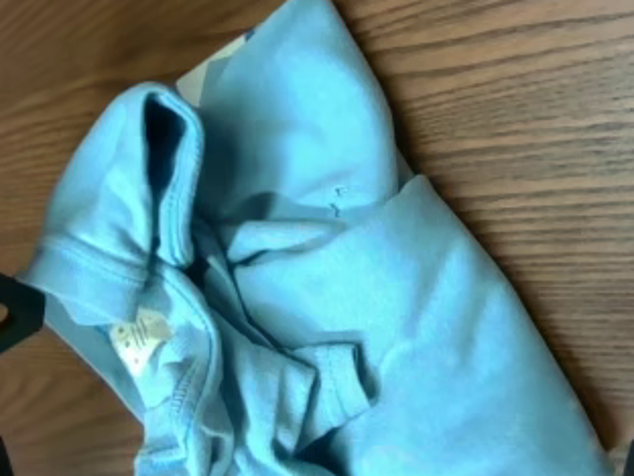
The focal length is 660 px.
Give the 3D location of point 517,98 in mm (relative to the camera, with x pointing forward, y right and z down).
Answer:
(216, 66, -46)

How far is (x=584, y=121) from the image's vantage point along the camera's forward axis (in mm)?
205

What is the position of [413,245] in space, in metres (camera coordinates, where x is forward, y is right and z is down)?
(0.212, 0.031, 0.002)

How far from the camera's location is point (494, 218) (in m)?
0.226

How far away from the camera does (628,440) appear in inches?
8.29

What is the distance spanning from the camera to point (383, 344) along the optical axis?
0.220 m

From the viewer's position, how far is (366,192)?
22.2cm

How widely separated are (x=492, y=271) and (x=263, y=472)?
0.343ft

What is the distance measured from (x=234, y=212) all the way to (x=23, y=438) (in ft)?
0.918

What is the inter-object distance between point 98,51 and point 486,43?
0.208 m

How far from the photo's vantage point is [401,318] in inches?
8.45

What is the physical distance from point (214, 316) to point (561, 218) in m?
0.122

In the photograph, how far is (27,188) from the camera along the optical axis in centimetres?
39.0

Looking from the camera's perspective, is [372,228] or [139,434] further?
[139,434]

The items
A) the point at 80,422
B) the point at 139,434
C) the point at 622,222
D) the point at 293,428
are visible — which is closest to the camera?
the point at 622,222

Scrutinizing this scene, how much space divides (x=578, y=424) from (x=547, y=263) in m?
0.051

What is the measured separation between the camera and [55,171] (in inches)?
14.62

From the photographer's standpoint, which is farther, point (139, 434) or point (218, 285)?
point (139, 434)

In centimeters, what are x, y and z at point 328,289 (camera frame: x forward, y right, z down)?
(22.4, 0.4, 1.7)

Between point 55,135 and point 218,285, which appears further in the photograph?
point 55,135

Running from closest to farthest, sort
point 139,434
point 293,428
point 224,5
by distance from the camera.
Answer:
point 293,428 → point 224,5 → point 139,434

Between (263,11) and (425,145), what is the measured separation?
9.3cm

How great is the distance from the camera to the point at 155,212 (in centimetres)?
23.2
